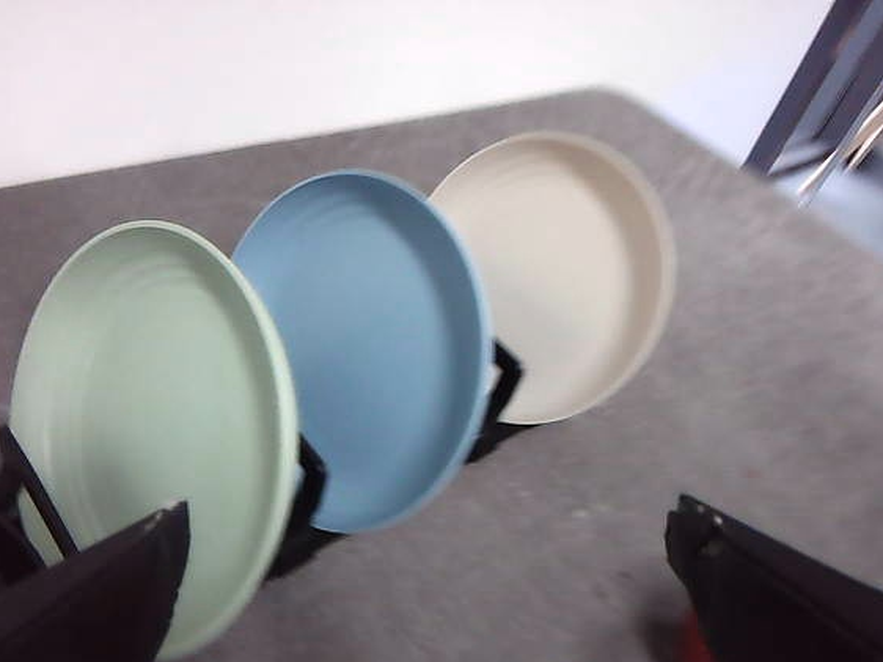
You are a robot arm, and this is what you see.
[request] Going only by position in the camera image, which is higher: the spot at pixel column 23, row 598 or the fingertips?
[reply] the fingertips
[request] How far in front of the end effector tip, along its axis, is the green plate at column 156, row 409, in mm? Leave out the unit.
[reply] 223
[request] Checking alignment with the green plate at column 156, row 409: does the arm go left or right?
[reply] left
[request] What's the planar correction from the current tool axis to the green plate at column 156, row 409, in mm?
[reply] 142 left, 72 down
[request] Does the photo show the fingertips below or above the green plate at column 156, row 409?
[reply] below
